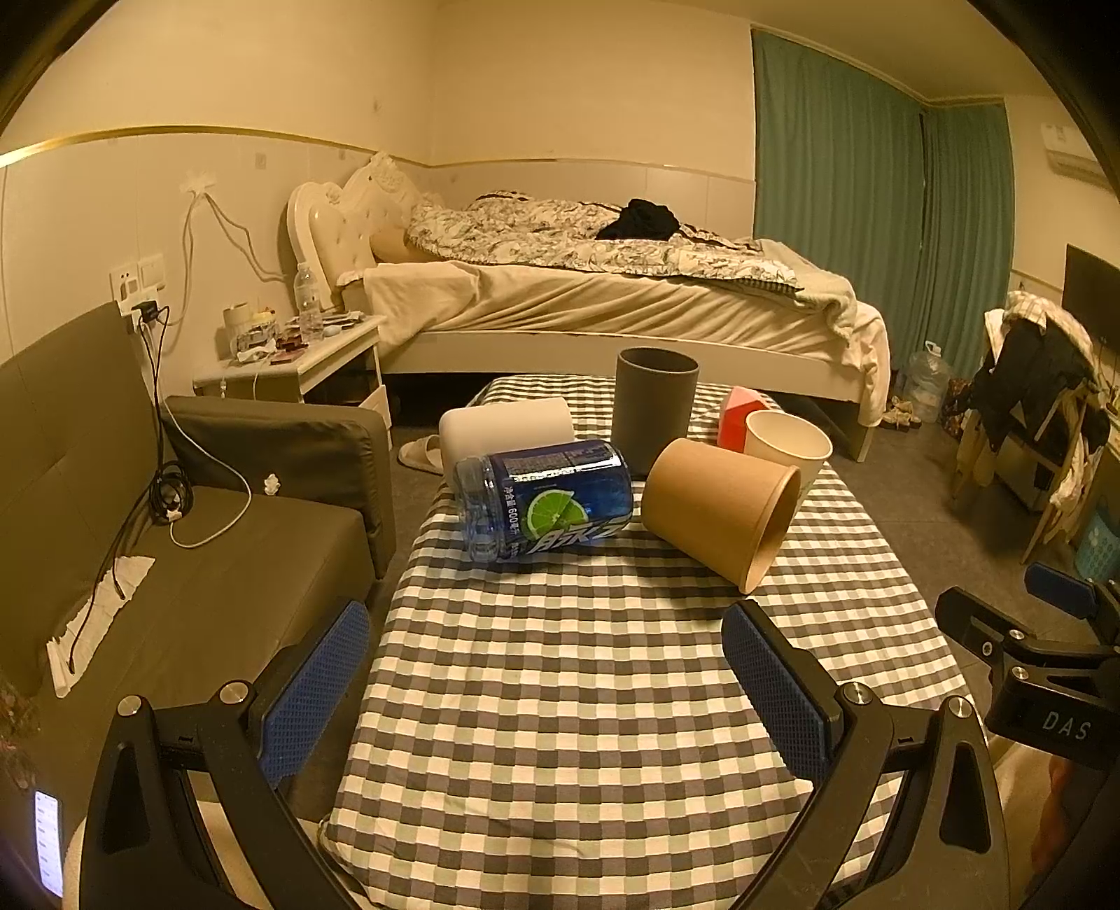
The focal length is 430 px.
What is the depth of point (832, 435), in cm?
152.4
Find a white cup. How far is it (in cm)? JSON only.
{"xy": [505, 435], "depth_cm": 31.7}
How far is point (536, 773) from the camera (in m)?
0.168
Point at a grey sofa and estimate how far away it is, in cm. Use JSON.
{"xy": [251, 584], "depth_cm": 50.6}
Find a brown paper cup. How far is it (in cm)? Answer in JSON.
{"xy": [722, 512], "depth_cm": 23.9}
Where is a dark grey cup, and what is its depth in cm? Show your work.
Position in the image: (655, 410)
Endpoints: (613, 410), (690, 417)
Apparent size = √((690 - 613)² + (417 - 410)²) = 77 px
Actual size ≈ 6.6 cm
Depth = focal length × actual size / apparent size = 430 × 6.6 / 77 = 36.9 cm
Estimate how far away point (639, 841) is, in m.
0.136
